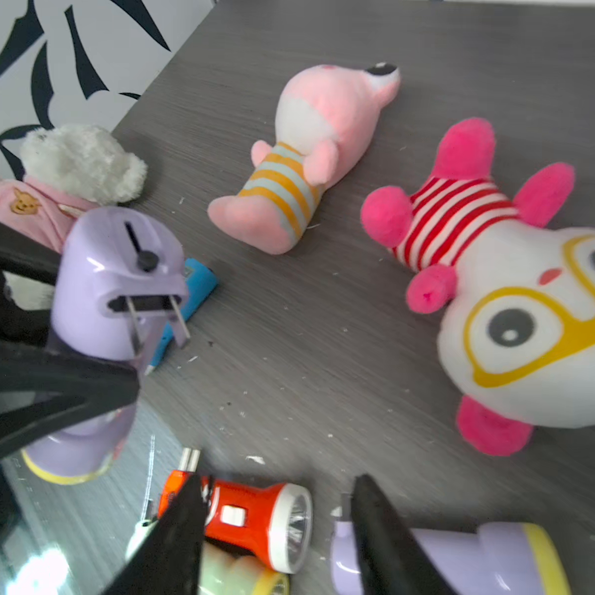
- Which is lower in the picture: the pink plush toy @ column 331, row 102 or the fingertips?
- the fingertips
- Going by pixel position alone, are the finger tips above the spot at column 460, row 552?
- yes
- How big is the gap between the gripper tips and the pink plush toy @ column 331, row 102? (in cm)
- 27.8 cm
